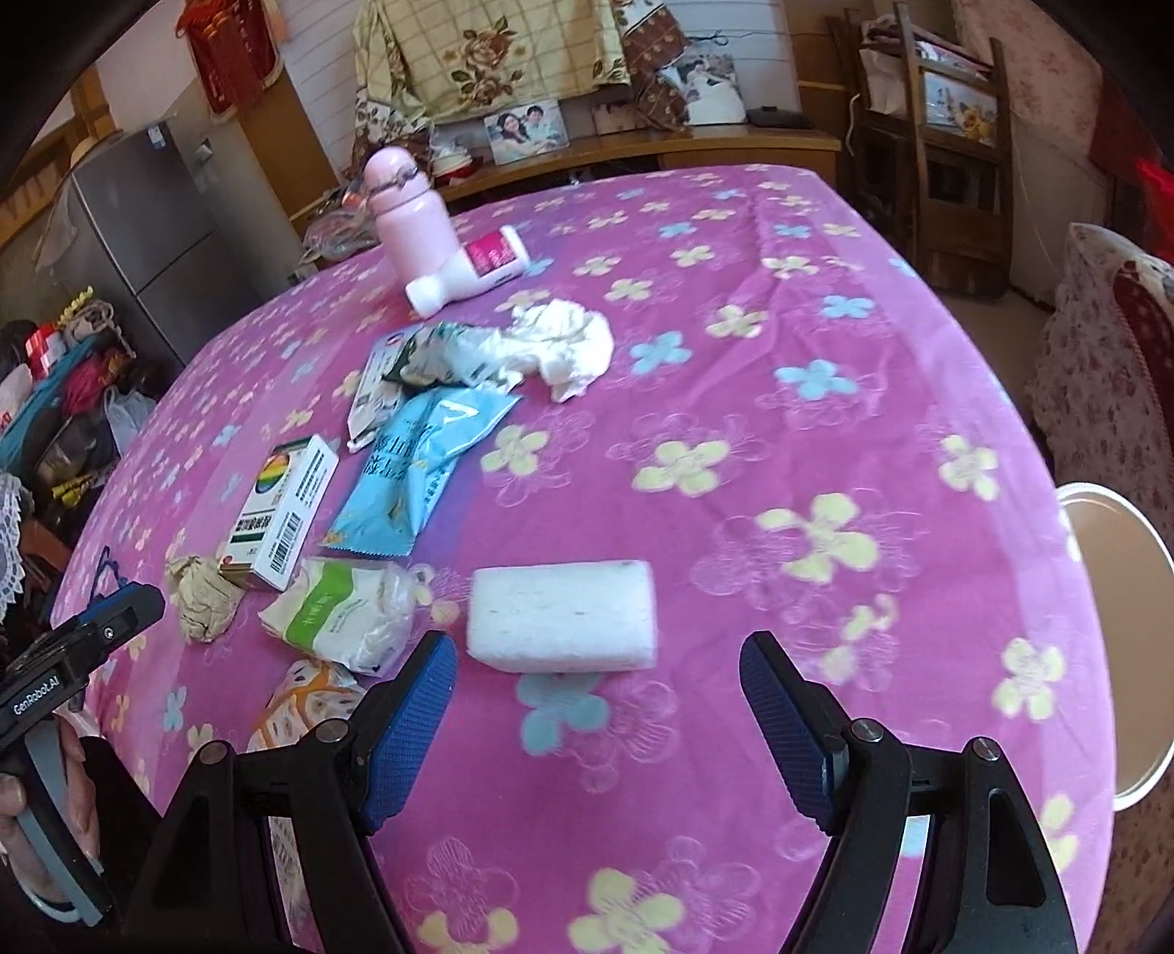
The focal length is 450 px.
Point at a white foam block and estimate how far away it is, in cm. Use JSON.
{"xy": [560, 617], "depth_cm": 13.1}
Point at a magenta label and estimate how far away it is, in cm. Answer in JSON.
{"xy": [491, 249], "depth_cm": 33.2}
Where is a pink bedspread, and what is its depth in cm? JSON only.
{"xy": [813, 459], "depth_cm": 18.7}
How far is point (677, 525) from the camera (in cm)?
18.5
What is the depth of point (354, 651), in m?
0.16
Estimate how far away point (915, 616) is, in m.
0.14
